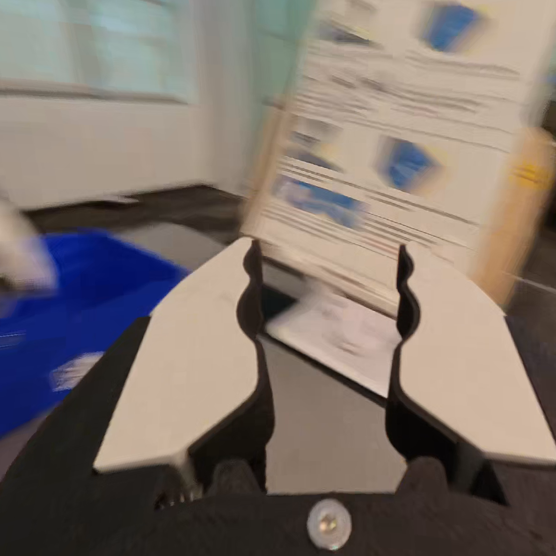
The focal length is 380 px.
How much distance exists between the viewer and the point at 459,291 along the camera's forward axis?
3.73 inches

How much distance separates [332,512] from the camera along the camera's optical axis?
53mm

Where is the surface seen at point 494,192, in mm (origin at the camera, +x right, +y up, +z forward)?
(218, 86, 342)

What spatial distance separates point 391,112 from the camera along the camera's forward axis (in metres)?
0.406

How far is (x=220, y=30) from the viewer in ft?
10.209

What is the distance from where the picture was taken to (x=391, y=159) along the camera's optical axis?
408 millimetres

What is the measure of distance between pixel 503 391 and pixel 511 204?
33.9cm

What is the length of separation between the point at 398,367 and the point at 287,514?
36mm

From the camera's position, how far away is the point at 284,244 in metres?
0.494

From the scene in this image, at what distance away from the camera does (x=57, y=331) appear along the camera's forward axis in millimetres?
403

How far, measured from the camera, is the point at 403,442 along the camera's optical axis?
0.241 ft

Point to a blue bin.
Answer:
(7, 337)

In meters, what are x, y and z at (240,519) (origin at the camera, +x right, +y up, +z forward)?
(-0.004, -0.032, 0.054)

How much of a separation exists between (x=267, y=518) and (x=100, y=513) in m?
0.026
